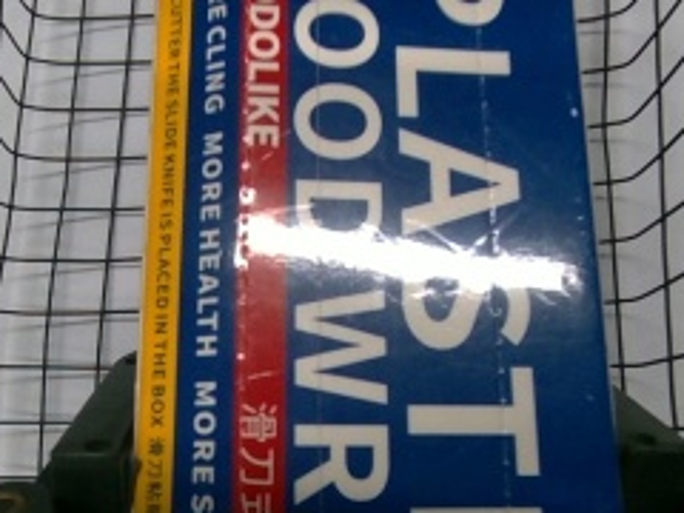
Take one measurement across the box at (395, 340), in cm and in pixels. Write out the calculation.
Physical size: about 4.5 cm
Endpoints: (143, 340), (602, 340)
Apparent size = 602 - 143 = 459 px
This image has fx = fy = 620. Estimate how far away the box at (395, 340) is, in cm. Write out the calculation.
Distance from the camera = focal length * physical size / apparent size = 620 * 4.5 / 459 = 6.1 cm
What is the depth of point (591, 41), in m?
0.139
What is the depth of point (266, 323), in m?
0.061
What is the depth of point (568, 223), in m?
0.062
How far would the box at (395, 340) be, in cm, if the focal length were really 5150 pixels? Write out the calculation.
Distance from the camera = focal length * physical size / apparent size = 5150 * 4.5 / 459 = 50.5 cm
